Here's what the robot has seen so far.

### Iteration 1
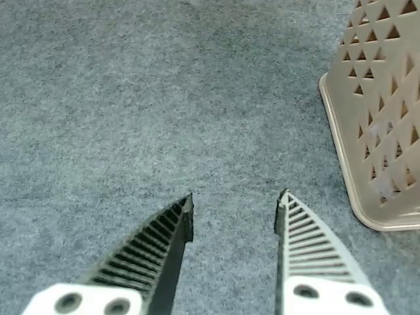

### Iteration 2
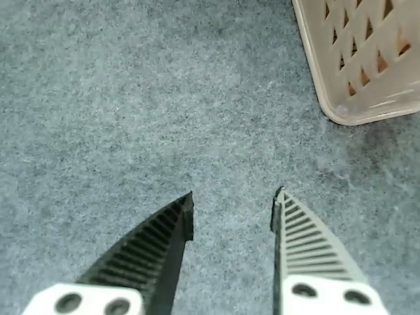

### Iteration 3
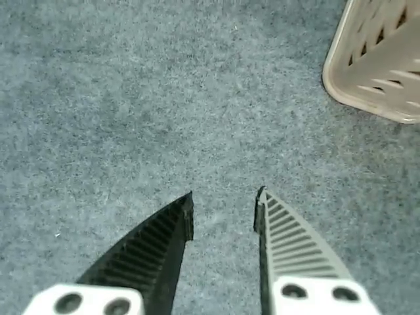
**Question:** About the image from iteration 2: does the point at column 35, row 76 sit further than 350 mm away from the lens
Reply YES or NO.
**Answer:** NO.

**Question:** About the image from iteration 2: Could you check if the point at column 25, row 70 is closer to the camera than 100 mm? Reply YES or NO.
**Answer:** NO.

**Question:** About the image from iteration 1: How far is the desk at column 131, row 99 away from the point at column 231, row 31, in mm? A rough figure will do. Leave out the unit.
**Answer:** 125

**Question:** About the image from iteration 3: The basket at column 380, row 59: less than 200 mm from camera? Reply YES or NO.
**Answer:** YES.

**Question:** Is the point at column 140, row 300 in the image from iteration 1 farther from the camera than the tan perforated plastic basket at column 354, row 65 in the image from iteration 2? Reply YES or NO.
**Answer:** NO.

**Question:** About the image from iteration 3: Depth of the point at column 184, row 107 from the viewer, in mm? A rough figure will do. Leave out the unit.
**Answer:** 186

